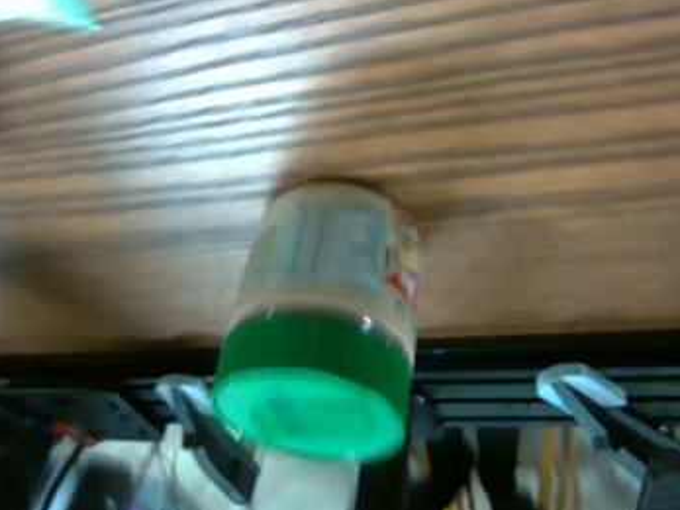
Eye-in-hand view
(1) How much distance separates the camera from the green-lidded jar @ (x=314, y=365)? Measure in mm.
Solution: About 194 millimetres
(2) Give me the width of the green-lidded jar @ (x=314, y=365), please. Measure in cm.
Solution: About 6.2 centimetres
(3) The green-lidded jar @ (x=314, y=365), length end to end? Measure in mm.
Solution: About 98 millimetres
